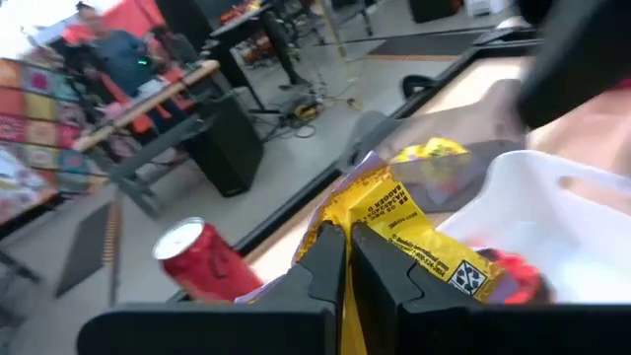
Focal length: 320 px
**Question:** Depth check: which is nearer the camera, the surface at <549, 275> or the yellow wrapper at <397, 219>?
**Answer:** the yellow wrapper at <397, 219>

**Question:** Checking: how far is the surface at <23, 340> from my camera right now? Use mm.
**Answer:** approximately 2233 mm

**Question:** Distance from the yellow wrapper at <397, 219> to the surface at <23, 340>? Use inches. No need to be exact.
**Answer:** approximately 126 in

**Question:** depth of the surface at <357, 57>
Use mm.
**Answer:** approximately 3905 mm

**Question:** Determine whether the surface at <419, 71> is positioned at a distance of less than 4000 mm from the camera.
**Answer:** yes

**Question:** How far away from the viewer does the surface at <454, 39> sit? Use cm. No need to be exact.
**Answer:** approximately 305 cm

